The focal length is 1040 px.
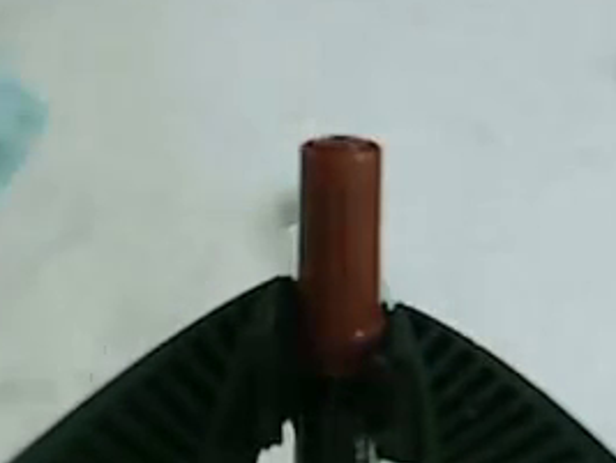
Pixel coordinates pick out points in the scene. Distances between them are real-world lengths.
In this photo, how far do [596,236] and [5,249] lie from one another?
18.4cm

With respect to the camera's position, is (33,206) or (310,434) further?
(33,206)

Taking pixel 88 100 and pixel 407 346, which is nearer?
pixel 407 346

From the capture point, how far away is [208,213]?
12.22 inches

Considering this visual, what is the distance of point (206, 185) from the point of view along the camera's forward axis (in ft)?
1.019

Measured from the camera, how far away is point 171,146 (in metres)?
0.309

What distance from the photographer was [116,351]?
304mm

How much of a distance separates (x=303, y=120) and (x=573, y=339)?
113 mm

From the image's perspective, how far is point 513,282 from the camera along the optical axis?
333 mm

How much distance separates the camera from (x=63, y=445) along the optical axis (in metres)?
0.101

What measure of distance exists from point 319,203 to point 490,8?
0.742ft

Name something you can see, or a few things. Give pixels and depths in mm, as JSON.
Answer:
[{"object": "brown cap", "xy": [340, 268], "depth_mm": 126}]

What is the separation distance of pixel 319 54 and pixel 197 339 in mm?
212

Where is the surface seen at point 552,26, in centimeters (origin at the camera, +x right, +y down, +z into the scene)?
(8.2, -6.8, 33.9)

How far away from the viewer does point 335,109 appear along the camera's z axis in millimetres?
322

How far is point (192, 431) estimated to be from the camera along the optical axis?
0.103 meters

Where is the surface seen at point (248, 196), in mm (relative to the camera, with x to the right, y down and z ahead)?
(-18, -10, 313)

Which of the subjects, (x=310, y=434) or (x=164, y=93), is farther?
(x=164, y=93)
